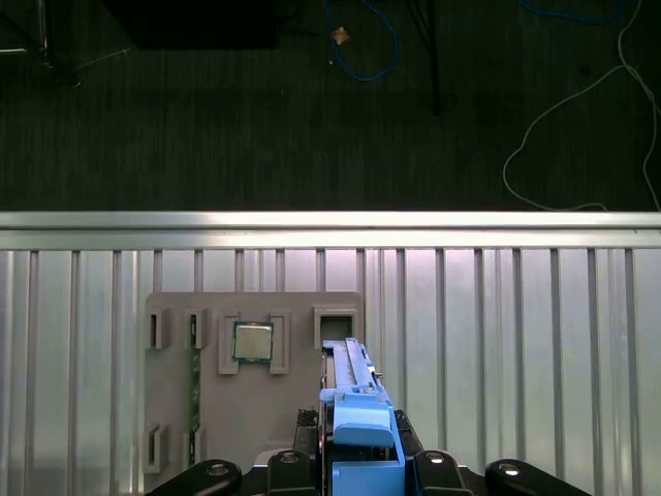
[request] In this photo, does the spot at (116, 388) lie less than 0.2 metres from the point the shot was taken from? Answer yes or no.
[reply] no
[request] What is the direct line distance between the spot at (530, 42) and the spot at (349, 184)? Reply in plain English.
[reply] Estimated: 0.74 metres.
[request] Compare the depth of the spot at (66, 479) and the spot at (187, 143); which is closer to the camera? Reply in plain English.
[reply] It looks like the spot at (66, 479) is nearer.
